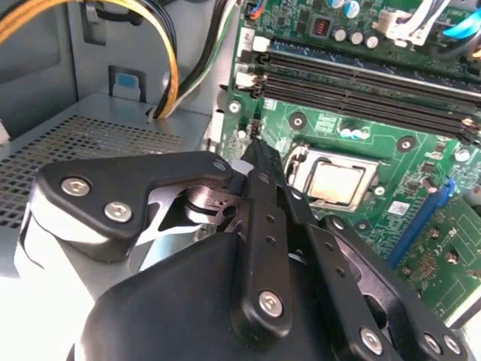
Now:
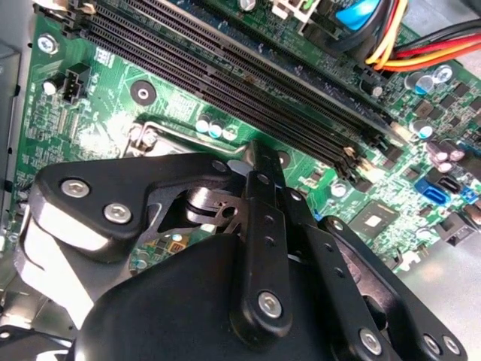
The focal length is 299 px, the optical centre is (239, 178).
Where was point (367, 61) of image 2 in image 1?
[474, 55]
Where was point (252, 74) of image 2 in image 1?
[376, 87]
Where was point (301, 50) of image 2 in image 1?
[411, 60]
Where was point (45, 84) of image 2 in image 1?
[239, 132]
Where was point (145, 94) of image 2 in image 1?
[299, 121]
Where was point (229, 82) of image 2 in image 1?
[361, 97]
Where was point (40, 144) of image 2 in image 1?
hidden
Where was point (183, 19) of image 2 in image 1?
[326, 66]
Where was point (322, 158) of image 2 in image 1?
[443, 133]
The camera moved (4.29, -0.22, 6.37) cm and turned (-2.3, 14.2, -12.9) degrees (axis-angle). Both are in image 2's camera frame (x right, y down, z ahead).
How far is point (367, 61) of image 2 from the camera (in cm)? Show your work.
Same point in image 1: (474, 55)
Lens distortion: small
Without the rotation = (474, 55) rotated by (2.3, -14.2, 12.9) degrees = (393, 101)
Parallax in y = 101 - 61 = 40 px
Pixels from centre = 101 - 178 = -77 px
Depth = (focal length * move down - pixels from centre * move ahead) / parallax = (299 * (-0.22) - (-77) * 6.37) / 40 = (-65.78 - (-490.49)) / 40 = 424.71 / 40 = 10.6 cm
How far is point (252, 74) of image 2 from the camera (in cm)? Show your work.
Same point in image 1: (376, 87)
Lens distortion: small
Without the rotation = (376, 87) rotated by (2.3, -14.2, 12.9) degrees = (312, 105)
Parallax in x = 312 - 252 = 60 px
Pixels from centre = 312 - 239 = 73 px
Depth = (focal length * move right - pixels from centre * move ahead) / parallax = (299 * 4.29 - 73 * 6.37) / 60 = (1282.71 - 465.01) / 60 = 817.7 / 60 = 13.6 cm
